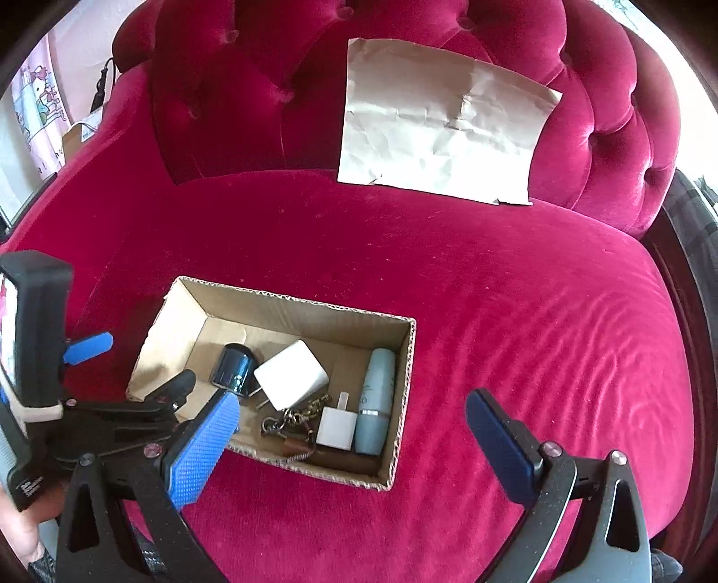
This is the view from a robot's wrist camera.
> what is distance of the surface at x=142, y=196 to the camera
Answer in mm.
380 millimetres
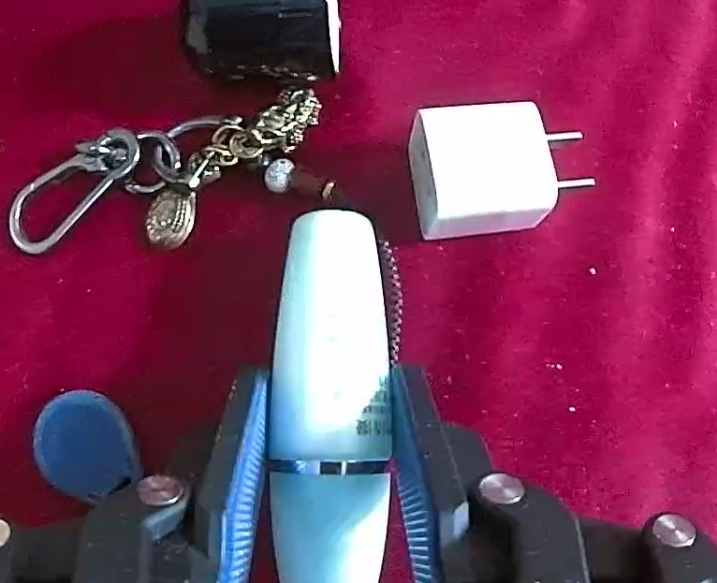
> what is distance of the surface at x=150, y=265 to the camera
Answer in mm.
139 millimetres
